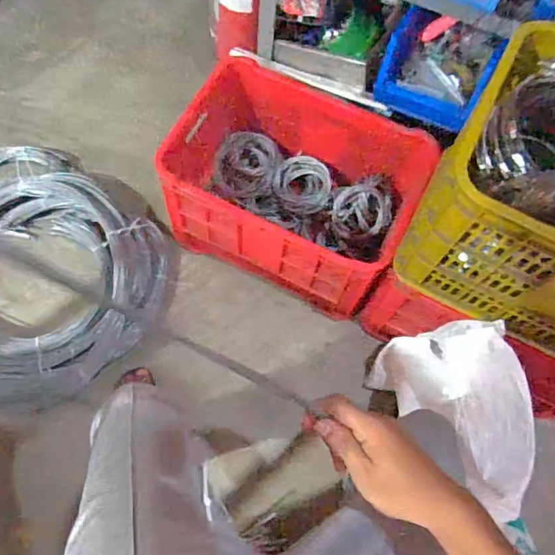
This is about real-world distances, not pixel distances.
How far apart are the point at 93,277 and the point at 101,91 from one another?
74.4 cm

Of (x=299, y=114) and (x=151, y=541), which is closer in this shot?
(x=151, y=541)

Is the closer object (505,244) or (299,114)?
(505,244)

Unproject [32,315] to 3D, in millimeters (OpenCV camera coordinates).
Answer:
(-637, 100, 1284)

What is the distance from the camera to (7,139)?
168.7 cm

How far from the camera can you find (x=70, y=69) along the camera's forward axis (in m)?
1.702

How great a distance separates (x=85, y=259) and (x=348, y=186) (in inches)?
28.79

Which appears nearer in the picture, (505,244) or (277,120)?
(505,244)

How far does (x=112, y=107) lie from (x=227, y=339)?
981 mm

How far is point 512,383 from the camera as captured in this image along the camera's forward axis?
2.897 feet

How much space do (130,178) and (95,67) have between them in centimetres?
38.0

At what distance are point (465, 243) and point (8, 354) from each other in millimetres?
1003

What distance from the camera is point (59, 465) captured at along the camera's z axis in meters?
1.111

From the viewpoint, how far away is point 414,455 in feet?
1.434

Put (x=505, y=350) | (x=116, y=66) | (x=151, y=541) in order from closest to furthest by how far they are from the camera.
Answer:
(x=151, y=541), (x=505, y=350), (x=116, y=66)

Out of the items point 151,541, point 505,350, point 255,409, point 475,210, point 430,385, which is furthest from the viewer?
point 255,409

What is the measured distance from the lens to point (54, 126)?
68.34 inches

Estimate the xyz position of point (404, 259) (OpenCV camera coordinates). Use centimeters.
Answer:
(23.6, -3.3, 96.2)

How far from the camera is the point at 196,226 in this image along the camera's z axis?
1.190 m

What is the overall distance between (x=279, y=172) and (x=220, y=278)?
12.77 inches

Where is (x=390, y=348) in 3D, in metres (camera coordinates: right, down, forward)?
(0.260, 0.163, 1.175)

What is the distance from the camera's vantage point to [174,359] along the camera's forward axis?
4.093 ft

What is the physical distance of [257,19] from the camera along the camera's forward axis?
1.217 m
